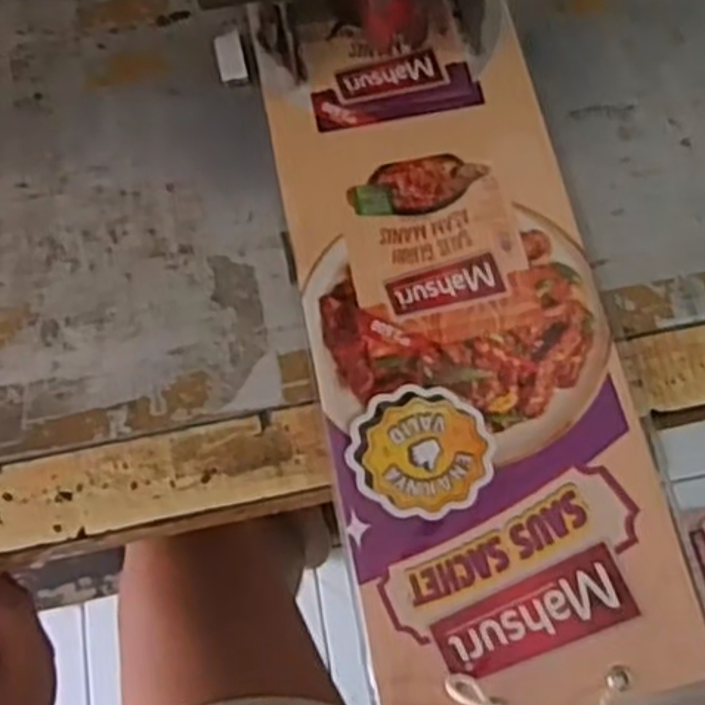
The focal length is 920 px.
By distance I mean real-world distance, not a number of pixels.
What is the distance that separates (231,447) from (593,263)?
17.2 cm

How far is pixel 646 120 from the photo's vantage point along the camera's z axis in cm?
41.7

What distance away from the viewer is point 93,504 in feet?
1.23

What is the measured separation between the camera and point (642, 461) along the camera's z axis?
1.185ft

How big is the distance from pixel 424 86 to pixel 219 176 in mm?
104

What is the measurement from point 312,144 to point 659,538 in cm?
22.4

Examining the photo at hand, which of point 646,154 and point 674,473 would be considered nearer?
point 646,154

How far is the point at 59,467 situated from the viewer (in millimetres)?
379

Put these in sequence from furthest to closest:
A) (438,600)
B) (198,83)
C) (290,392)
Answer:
(198,83)
(290,392)
(438,600)

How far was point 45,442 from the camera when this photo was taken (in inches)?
15.01

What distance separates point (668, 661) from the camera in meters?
0.34

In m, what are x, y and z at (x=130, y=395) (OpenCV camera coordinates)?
(-0.091, 0.017, 0.384)

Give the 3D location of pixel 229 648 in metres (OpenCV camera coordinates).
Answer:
(-0.083, 0.200, 0.641)

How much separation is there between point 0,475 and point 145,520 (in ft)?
0.20

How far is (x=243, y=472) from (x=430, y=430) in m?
0.08

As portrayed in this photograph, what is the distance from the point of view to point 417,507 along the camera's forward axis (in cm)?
36.0

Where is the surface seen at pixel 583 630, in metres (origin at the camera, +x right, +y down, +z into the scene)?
(0.085, 0.103, 0.342)

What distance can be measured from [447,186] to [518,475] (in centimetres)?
13.1

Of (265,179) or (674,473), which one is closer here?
(265,179)

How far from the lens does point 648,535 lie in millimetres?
351

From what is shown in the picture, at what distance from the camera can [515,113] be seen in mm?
418

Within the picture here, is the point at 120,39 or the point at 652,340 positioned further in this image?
the point at 120,39

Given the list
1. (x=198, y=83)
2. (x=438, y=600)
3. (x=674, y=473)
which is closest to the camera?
(x=438, y=600)
